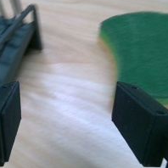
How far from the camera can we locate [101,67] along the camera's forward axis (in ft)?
0.651

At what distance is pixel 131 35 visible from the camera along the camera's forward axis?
0.607ft

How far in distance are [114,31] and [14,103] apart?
0.445ft

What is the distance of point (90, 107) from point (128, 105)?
0.081 meters

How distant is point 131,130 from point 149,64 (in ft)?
0.292

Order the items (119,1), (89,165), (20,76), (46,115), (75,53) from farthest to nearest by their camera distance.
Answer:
(119,1)
(75,53)
(20,76)
(46,115)
(89,165)

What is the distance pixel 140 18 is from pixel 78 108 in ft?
0.365

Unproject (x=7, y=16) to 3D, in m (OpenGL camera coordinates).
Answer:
(-0.107, 0.095, -0.246)

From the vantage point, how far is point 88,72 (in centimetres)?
19.4

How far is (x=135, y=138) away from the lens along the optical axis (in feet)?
0.290

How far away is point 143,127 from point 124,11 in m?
0.206

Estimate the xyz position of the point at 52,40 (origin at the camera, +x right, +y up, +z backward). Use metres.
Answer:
(-0.039, 0.053, -0.220)

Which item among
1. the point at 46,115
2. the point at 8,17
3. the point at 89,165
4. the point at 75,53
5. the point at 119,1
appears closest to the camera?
the point at 89,165

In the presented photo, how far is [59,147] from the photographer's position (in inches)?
5.90

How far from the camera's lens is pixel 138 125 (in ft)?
0.281

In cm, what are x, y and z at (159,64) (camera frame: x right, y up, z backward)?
(6.1, 1.6, -16.5)

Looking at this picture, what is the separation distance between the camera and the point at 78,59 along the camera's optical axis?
8.02 inches

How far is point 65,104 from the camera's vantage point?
17.2 centimetres

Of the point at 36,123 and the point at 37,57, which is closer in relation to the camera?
the point at 36,123

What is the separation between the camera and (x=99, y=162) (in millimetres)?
146

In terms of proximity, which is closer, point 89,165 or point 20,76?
point 89,165

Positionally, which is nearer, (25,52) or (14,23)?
(14,23)

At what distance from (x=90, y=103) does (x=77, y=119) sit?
0.066 feet
